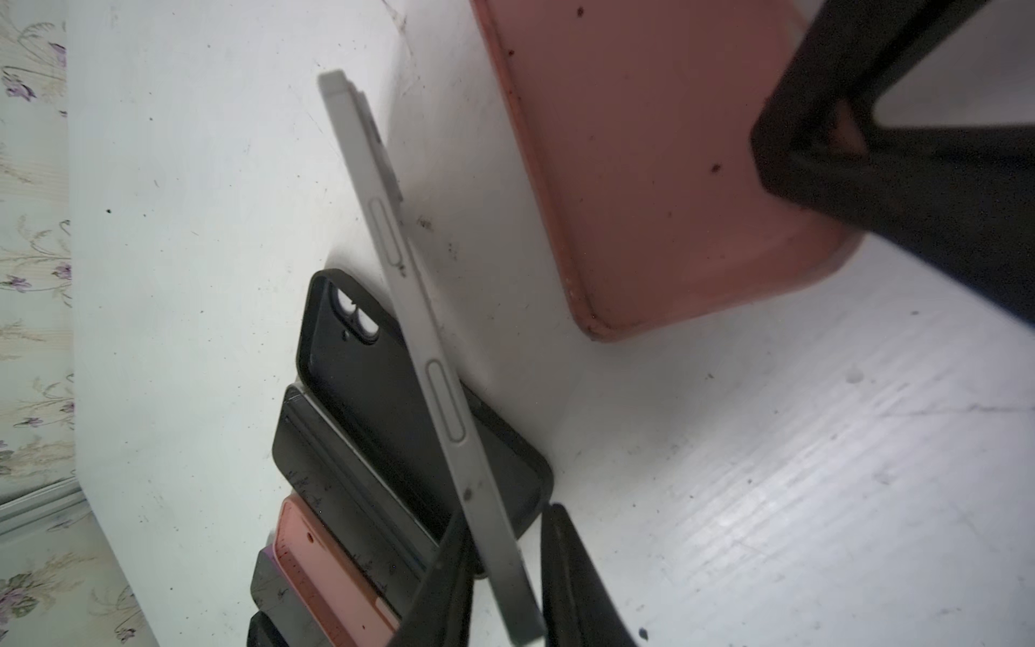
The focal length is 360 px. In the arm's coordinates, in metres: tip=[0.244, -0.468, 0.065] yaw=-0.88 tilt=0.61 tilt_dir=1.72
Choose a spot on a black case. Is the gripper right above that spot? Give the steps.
Black case: pixel (364, 461)
Where the gripper would land: (577, 441)
Offset right in the image ≈ -0.114 m
Offset up in the image ≈ -0.036 m
Image right, in the arm's axes = (cos(yaw), sin(yaw)) = (cos(-0.88), sin(-0.88)) = (0.637, -0.771)
Image up, in the arm's axes = (-sin(yaw), cos(yaw)) = (0.771, 0.637)
Move = offset right × image right + offset up × image up = -0.114 × (0.637, -0.771) + (-0.036) × (0.771, 0.637) = (-0.100, 0.065) m
Target = tip + move = (0.244, -0.468) + (-0.100, 0.065) = (0.144, -0.403) m
Distance to move = √((-0.100)² + 0.065²) = 0.119 m
Lined up (within 0.02 m)? 0.119 ≥ 0.02, so no
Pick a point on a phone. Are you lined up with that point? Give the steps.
Phone: pixel (364, 153)
Where the gripper would land: (577, 441)
Offset right in the image ≈ -0.035 m
Offset up in the image ≈ 0.088 m
Image right, in the arm's axes = (cos(yaw), sin(yaw)) = (cos(-0.88), sin(-0.88)) = (0.637, -0.771)
Image up, in the arm's axes = (-sin(yaw), cos(yaw)) = (0.771, 0.637)
Move = offset right × image right + offset up × image up = -0.035 × (0.637, -0.771) + 0.088 × (0.771, 0.637) = (0.046, 0.083) m
Target = tip + move = (0.244, -0.468) + (0.046, 0.083) = (0.290, -0.385) m
Distance to move = √(0.046² + 0.083²) = 0.095 m
Lined up (within 0.02 m)? 0.095 ≥ 0.02, so no
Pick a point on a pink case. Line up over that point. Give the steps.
Pink case: pixel (637, 86)
Where the gripper would land: (577, 441)
Offset right in the image ≈ 0.018 m
Offset up in the image ≈ 0.110 m
Image right, in the arm's axes = (cos(yaw), sin(yaw)) = (cos(-0.88), sin(-0.88)) = (0.637, -0.771)
Image up, in the arm's axes = (-sin(yaw), cos(yaw)) = (0.771, 0.637)
Move = offset right × image right + offset up × image up = 0.018 × (0.637, -0.771) + 0.110 × (0.771, 0.637) = (0.096, 0.056) m
Target = tip + move = (0.244, -0.468) + (0.096, 0.056) = (0.340, -0.412) m
Distance to move = √(0.096² + 0.056²) = 0.111 m
Lined up before the move (within 0.02 m)? 0.111 ≥ 0.02, so no
